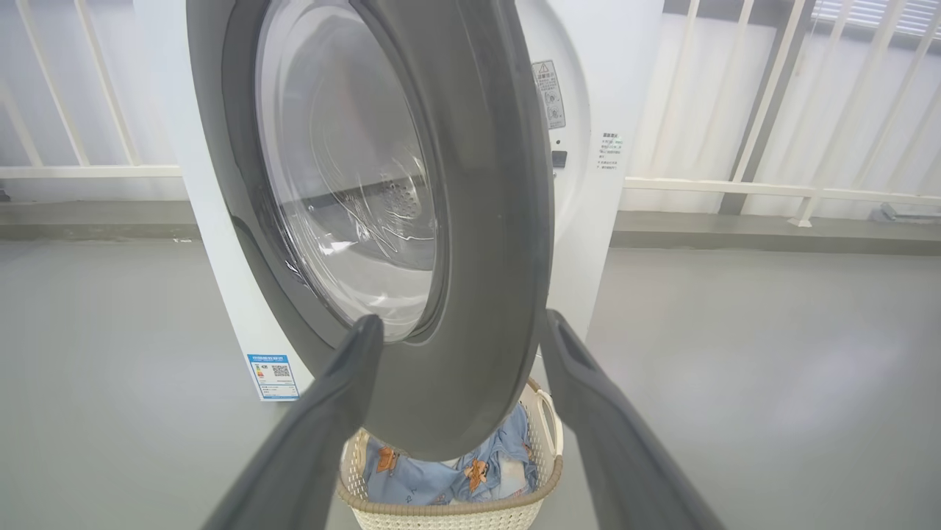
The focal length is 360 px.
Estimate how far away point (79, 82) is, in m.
1.09
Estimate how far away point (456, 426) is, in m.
0.23
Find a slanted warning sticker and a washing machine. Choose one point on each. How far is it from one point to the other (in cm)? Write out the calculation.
Slanted warning sticker: pixel (544, 68), depth ≈ 43.3 cm
Washing machine: pixel (432, 149), depth ≈ 14.6 cm
Difference across the image ≈ 23.3 cm
Depth difference = 43.3 - 14.6 = 28.7 cm
Straight-line distance = sqrt(difference across the image^2 + depth difference^2) = sqrt(23.3^2 + 28.7^2) = 37.0 cm
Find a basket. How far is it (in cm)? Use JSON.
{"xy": [511, 512], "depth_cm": 41.3}
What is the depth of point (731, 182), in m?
1.46
